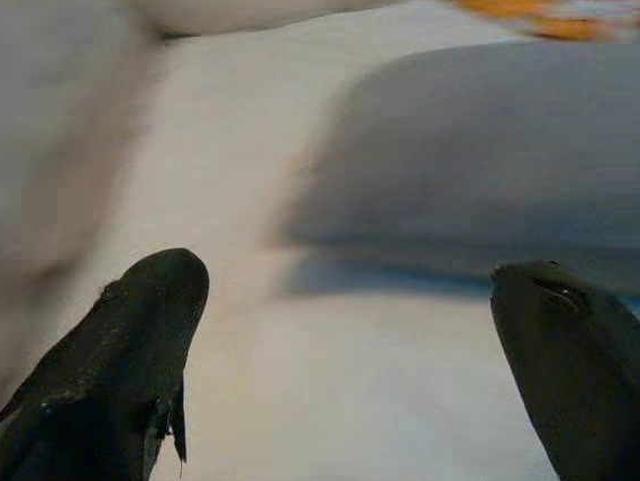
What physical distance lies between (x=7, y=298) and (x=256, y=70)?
2.081 feet

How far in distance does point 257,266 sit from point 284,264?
0.079 feet

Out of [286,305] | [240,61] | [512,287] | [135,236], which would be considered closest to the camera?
[512,287]

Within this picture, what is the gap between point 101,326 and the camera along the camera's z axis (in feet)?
0.222

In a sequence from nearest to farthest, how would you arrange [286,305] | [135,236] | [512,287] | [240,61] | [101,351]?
[101,351] → [512,287] → [286,305] → [135,236] → [240,61]

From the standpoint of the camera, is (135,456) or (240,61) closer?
(135,456)

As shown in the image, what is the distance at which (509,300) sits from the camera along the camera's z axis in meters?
0.095

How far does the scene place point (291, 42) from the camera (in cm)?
90.9

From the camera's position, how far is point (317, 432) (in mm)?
289

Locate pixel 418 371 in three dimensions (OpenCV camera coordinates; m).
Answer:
(0.067, 0.090, 0.315)

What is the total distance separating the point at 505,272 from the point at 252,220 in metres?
0.379

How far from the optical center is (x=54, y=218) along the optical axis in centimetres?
38.1

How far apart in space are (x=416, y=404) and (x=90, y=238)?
0.325 m

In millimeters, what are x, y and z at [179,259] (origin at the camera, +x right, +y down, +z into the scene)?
(-29, 4, 94)

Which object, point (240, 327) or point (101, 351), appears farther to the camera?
point (240, 327)

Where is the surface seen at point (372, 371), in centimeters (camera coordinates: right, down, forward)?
(3.5, 9.1, 31.6)

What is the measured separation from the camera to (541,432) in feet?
0.271

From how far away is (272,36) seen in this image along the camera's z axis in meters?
0.940

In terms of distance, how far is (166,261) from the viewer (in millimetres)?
91

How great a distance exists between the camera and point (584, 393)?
7.1 centimetres

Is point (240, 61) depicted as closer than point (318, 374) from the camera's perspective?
No

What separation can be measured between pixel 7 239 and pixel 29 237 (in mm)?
26

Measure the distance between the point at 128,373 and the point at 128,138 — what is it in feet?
1.899
